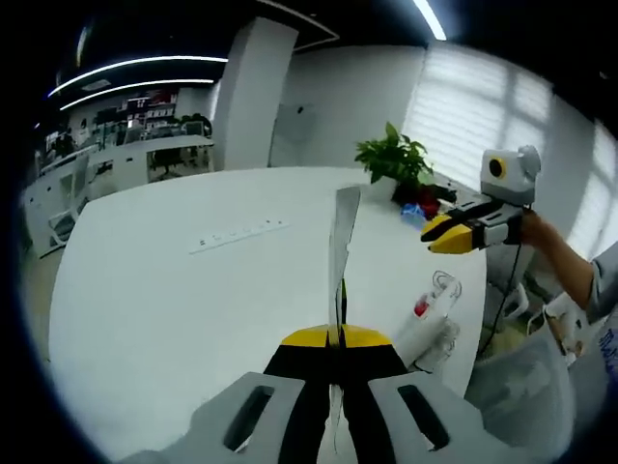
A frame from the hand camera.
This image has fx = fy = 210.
- the potted plant at pixel <394, 159> depth beyond the power strip at pixel <238, 234>: 16.3 inches
- the spot at <467, 121> depth beyond the spot at <220, 304>: 49.9 inches
- the spot at <305, 123> depth beyond the white table at pixel <193, 290>: 97.3 inches
- the spot at <501, 253> depth beyond the spot at <205, 391>: 37.8 inches
- the spot at <328, 114> depth beyond the spot at <450, 224>: 91.1 inches
- Euclidean the potted plant at pixel <394, 159>–the spot at <501, 253>: 44.1 inches
